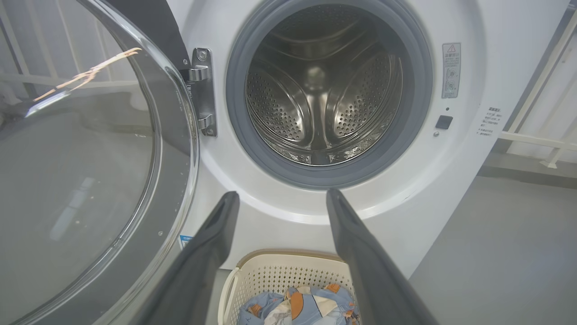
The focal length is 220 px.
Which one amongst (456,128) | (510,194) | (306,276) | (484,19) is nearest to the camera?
(484,19)

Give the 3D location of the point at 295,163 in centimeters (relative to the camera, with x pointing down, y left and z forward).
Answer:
(1.5, -1.7, 44.2)

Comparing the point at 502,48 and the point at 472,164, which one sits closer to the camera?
the point at 502,48

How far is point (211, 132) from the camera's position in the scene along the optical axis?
0.38 meters

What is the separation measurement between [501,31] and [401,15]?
134 mm

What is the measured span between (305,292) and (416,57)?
492 millimetres

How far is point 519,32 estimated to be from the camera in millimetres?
275

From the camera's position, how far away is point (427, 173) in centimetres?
40.0

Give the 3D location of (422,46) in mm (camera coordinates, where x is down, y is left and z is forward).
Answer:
(-154, -189, 306)

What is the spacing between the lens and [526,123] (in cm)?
107.4

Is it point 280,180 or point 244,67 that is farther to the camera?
point 280,180

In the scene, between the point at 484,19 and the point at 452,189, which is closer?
the point at 484,19

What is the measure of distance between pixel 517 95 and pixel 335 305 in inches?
18.30

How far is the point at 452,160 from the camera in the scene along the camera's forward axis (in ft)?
1.23

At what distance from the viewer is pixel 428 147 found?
382 mm

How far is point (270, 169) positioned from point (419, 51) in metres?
0.30

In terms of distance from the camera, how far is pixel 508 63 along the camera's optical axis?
0.29m

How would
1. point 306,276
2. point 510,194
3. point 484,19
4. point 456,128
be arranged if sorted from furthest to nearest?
1. point 510,194
2. point 306,276
3. point 456,128
4. point 484,19

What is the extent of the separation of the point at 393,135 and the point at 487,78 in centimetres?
14.9

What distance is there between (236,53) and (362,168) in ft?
0.94

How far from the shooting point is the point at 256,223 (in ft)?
1.54

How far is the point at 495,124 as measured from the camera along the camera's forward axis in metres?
0.34

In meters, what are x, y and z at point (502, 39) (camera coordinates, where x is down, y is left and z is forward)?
(-0.156, -0.289, 0.281)
